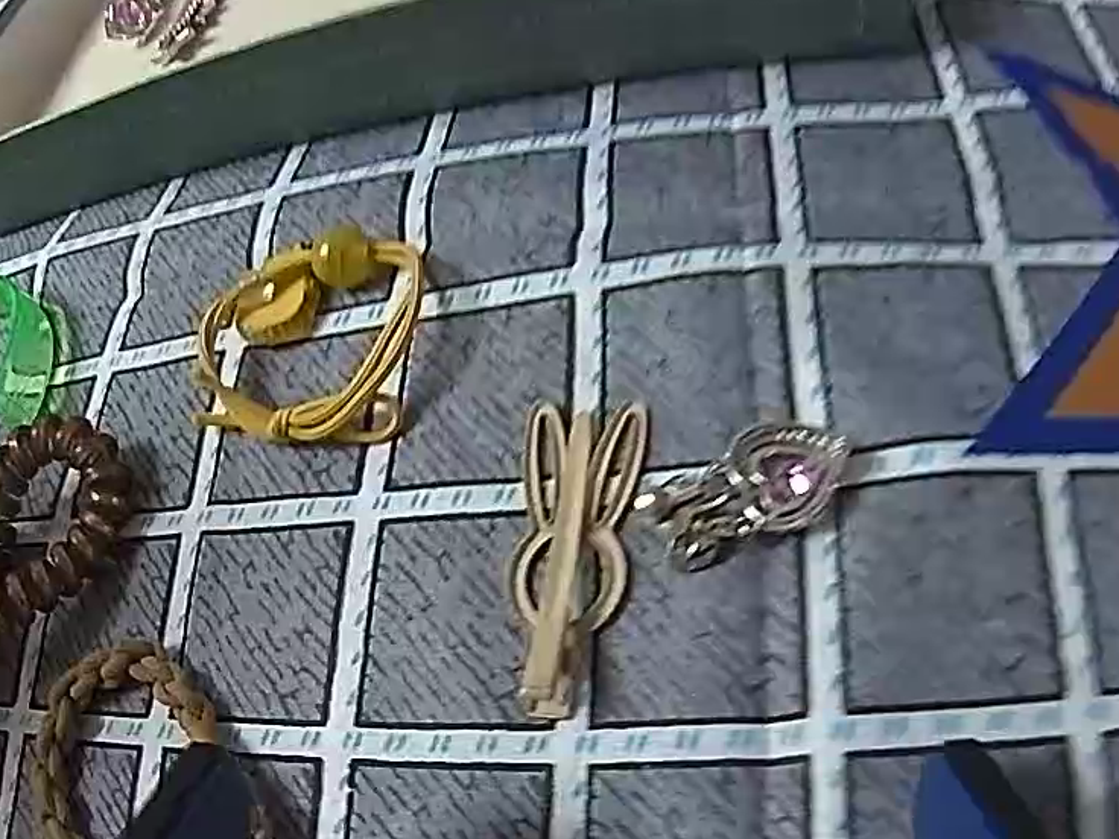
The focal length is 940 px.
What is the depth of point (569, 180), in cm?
18.7
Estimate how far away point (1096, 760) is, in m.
0.118
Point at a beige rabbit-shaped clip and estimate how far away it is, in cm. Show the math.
Location: (575, 541)
Opposite edges: (515, 553), (629, 567)
Size in pixels = sqrt((629 - 515)^2 + (567 - 553)^2) = 115 px
Physical size ≈ 1.9 cm
Distance from the camera = focal length * physical size / size in pixels = 940 * 1.9 / 115 = 15.5 cm
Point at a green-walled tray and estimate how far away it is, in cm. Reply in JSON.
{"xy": [453, 55], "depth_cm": 19.2}
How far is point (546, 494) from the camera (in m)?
0.158
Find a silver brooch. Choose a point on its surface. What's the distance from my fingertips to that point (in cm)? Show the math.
Where the fingertips would meet: at (585, 764), depth ≈ 12.9 cm
Silver brooch: at (757, 491), depth ≈ 14.6 cm
Ahead = object depth - fingertip depth = 14.6 - 12.9 = 1.7 cm
Right of the fingertips ≈ 2.7 cm
Down from the fingertips ≈ -3.9 cm
Distance = sqrt(ahead^2 + right^2 + down^2) = sqrt(1.7^2 + 2.7^2 + (-3.9)^2) = 5.0 cm
